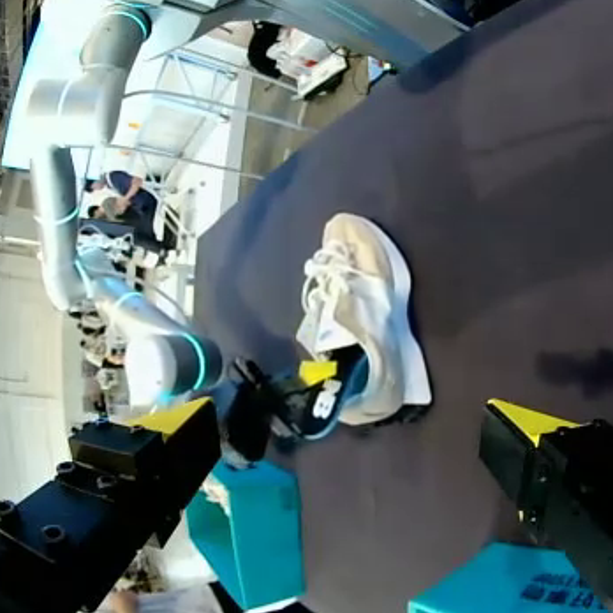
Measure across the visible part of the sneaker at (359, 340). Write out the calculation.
Physical size ≈ 26.6 cm
Opposite edges: (337, 216), (375, 422)
Apparent size = √((375 − 337)² + (422 − 216)²) = 209 px
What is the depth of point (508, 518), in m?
0.307
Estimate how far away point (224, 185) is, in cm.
302.7
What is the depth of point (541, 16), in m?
0.341
